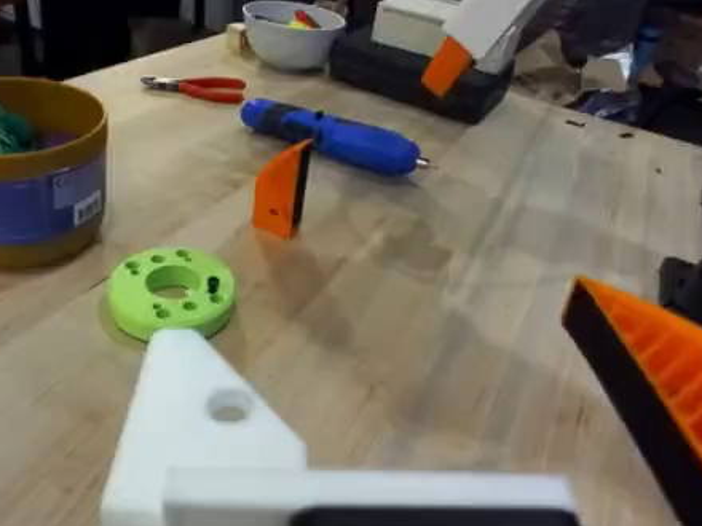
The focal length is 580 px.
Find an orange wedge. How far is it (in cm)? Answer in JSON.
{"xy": [666, 380], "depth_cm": 16.2}
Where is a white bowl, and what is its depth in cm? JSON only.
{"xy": [292, 34], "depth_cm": 80.3}
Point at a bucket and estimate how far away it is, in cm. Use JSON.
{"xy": [5, 166], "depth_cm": 36.5}
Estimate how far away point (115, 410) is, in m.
0.34
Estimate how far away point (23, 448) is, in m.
0.31
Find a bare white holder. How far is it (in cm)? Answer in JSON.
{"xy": [195, 435], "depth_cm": 12.5}
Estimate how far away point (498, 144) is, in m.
0.74
